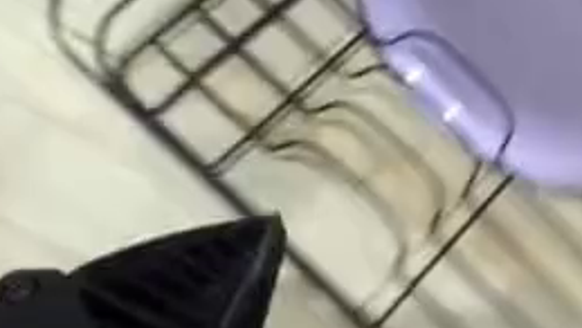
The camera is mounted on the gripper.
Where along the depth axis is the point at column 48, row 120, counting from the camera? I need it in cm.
It's about 42.3 centimetres away.

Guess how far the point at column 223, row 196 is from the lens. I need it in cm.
About 39.9 centimetres from the camera.

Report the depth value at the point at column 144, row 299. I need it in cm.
Its depth is about 16.7 centimetres.

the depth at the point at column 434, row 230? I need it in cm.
43.1 centimetres or so.

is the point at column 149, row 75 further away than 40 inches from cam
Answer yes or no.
No

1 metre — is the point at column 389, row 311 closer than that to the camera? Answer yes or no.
Yes

